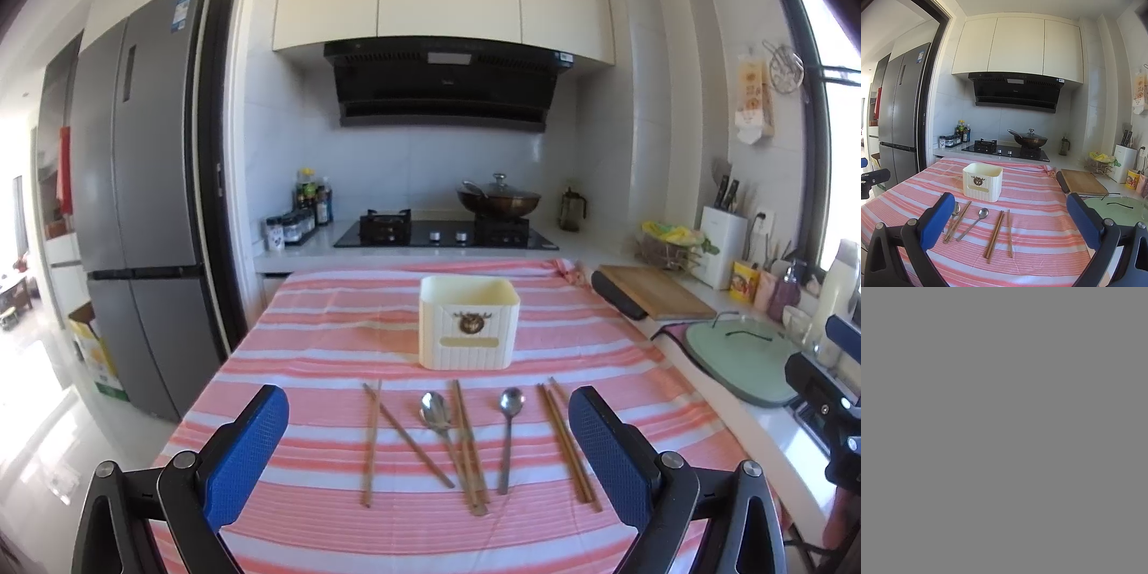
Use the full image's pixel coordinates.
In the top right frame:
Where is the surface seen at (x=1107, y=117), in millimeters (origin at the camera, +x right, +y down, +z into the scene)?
(826, -227, 849)

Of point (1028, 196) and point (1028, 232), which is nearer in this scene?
point (1028, 232)

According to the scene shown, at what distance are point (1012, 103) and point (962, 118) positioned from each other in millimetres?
638

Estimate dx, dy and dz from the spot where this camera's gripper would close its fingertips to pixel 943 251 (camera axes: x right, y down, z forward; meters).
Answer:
(-0.174, 0.238, 0.122)

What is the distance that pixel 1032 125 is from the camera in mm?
1474

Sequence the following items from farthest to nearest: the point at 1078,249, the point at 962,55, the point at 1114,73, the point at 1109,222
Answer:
the point at 962,55 → the point at 1114,73 → the point at 1078,249 → the point at 1109,222

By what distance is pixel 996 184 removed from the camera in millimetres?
522

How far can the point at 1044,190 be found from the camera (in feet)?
2.17

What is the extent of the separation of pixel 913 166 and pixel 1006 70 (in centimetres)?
122.1

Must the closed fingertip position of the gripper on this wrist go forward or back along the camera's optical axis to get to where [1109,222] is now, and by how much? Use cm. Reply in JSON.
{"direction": "back", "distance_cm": 7.1}

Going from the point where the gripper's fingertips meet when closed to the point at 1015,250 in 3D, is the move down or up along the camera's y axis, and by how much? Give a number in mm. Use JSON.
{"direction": "down", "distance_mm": 253}

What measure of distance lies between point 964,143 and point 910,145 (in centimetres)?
57.6

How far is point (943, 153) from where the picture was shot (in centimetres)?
105.8

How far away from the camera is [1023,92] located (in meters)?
1.27

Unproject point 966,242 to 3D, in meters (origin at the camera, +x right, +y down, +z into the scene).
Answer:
(-0.114, 0.280, 0.301)

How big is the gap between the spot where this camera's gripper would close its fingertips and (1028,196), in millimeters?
527

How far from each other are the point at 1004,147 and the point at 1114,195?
110.5 centimetres

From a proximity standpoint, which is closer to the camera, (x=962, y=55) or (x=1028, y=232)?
(x=1028, y=232)

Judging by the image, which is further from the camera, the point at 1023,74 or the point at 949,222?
the point at 1023,74

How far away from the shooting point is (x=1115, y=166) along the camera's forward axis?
68.6 cm

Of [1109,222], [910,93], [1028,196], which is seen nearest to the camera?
[1109,222]

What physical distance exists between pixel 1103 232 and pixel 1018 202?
0.53 meters

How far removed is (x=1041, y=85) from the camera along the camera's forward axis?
45.93 inches

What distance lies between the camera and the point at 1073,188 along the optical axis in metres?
0.54

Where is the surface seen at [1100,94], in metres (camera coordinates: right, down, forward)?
(0.787, -0.425, 0.862)

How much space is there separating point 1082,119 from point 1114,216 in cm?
88.9

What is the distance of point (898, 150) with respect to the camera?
3.595ft
